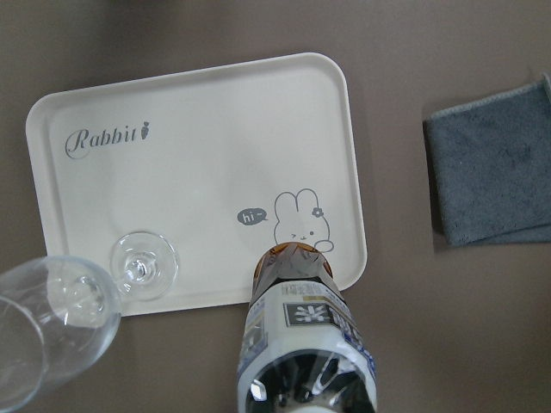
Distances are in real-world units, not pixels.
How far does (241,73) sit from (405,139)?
6.53 inches

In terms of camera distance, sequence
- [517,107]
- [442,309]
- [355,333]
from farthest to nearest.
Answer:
[442,309] → [517,107] → [355,333]

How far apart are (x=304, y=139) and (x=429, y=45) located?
142 millimetres

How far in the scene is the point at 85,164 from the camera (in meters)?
0.391

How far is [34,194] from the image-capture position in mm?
397

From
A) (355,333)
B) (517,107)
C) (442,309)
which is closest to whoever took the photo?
(355,333)

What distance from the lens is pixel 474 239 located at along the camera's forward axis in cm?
35.5

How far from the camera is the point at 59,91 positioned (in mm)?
387

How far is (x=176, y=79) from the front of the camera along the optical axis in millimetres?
379

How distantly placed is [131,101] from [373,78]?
231 millimetres

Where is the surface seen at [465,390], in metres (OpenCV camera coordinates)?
(0.184, 0.180, 0.386)

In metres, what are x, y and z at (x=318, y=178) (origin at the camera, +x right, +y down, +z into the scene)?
(0.040, -0.025, 0.379)

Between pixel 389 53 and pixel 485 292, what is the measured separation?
0.795 ft

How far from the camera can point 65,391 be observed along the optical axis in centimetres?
41.1

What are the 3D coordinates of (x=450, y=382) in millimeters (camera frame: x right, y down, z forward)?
(169, 173, 386)

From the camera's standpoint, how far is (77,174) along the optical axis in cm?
39.3

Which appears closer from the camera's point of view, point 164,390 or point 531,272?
point 531,272

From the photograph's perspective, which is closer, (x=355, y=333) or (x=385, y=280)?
(x=355, y=333)

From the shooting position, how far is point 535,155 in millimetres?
356

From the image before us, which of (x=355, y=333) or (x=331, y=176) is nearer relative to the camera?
(x=355, y=333)

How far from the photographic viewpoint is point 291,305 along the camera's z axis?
0.190 metres

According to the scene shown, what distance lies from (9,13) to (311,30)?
29.3cm

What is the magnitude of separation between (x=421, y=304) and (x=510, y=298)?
0.272 ft
